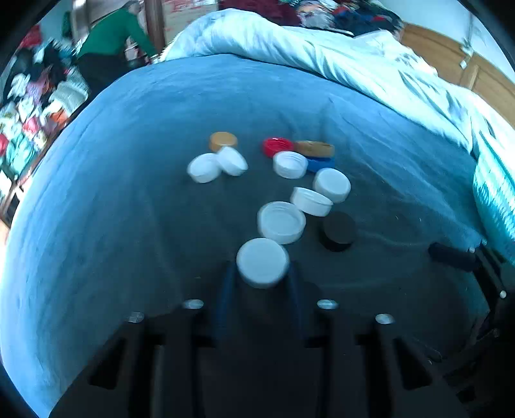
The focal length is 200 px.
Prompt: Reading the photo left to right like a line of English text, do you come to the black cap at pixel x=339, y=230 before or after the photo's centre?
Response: after

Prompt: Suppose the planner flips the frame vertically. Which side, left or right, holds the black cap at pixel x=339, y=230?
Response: right

